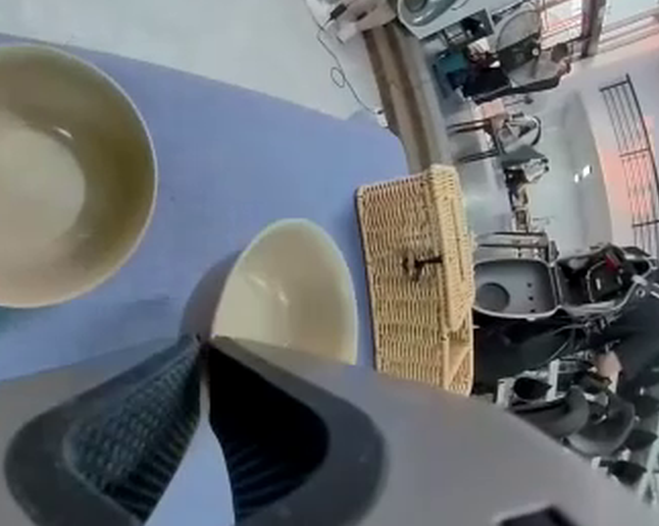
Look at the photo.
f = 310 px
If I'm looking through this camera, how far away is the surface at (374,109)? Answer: Its depth is about 2.281 m.
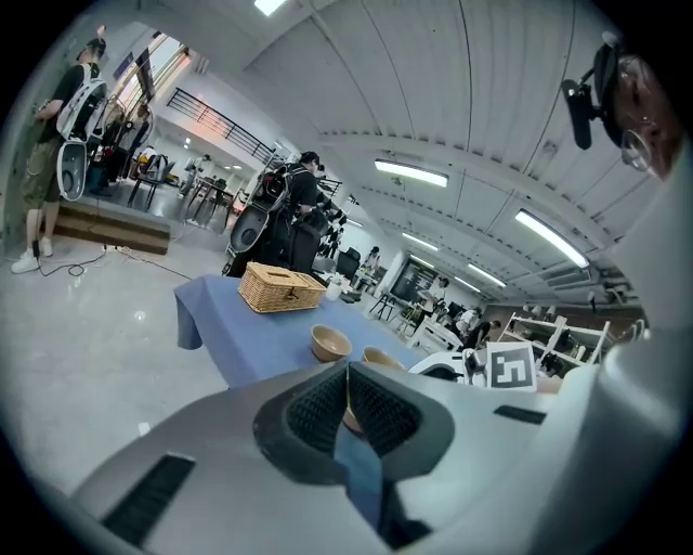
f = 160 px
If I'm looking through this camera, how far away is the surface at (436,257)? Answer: Its depth is about 4.379 m.
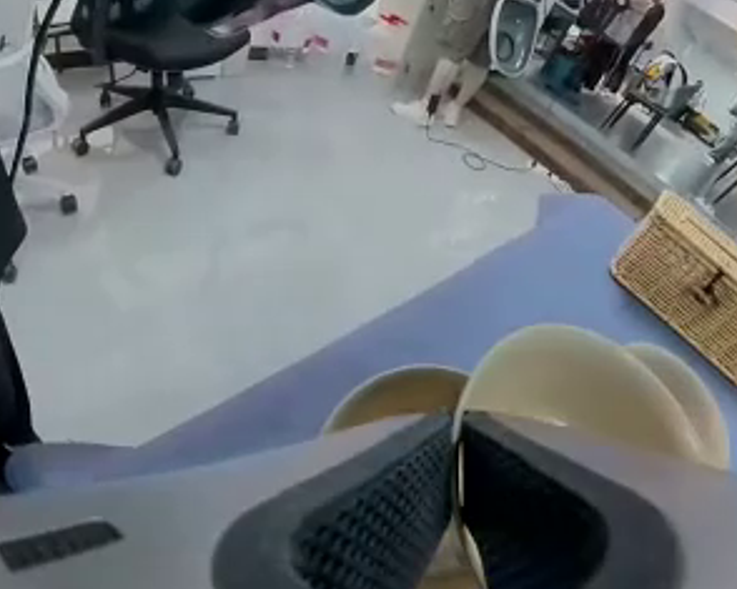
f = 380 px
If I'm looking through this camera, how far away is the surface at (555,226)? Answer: Its depth is about 0.425 m.
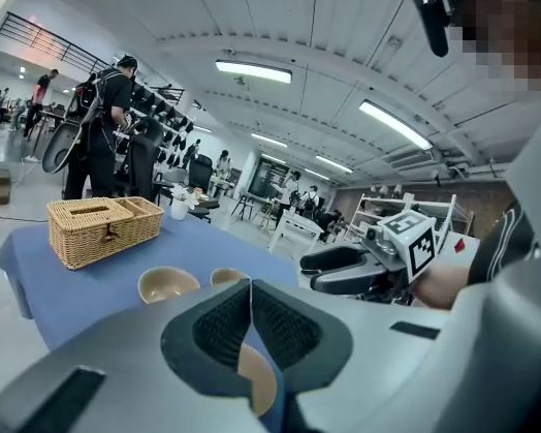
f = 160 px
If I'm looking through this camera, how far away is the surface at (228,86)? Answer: Its depth is about 2.637 m.
